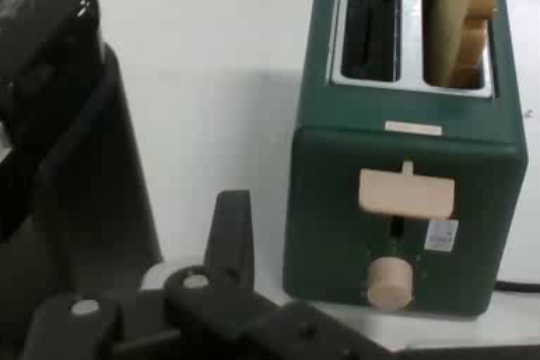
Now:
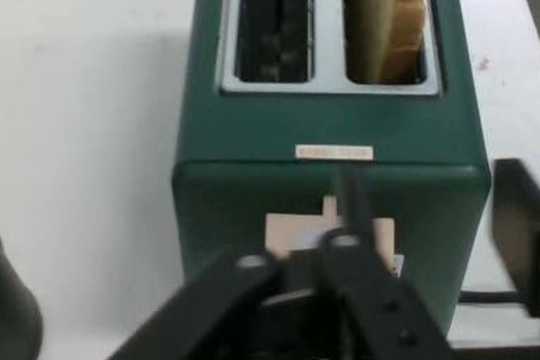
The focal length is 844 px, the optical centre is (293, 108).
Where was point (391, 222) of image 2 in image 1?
[452, 182]
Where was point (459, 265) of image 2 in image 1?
[500, 233]
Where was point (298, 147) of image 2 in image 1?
[387, 123]
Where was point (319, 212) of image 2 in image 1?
[400, 171]
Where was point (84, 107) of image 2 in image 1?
[199, 119]
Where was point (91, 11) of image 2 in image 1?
[206, 50]
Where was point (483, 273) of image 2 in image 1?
[519, 269]
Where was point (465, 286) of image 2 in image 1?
[503, 277]
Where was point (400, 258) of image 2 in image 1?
[455, 224]
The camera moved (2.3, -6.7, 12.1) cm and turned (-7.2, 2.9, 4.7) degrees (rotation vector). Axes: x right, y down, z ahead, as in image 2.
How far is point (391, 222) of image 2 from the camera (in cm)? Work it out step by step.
In image 1: (452, 182)
Lens distortion: small
With the camera's turn undone = (452, 182) rotated by (7.2, -2.9, -4.7) degrees = (409, 64)
Shift in y = 64 - 222 = -158 px
Pixels from centre = 64 - 108 = -44 px
Depth = (focal length × move down - pixels from centre × move ahead) / shift = (844 × (-6.7) - (-44) × 12.1) / (-158) = (-5654.8 - (-532.4)) / (-158) = -5122.4 / (-158) = 32.4 cm
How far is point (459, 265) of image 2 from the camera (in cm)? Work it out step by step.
In image 1: (500, 233)
Lens distortion: small
With the camera's turn undone = (500, 233) rotated by (7.2, -2.9, -4.7) degrees = (459, 110)
Shift in y = 110 - 265 = -155 px
Pixels from centre = 110 - 108 = 2 px
Depth = (focal length × move down - pixels from centre × move ahead) / shift = (844 × (-6.7) - 2 × 12.1) / (-155) = (-5654.8 - 24.2) / (-155) = -5679 / (-155) = 36.6 cm
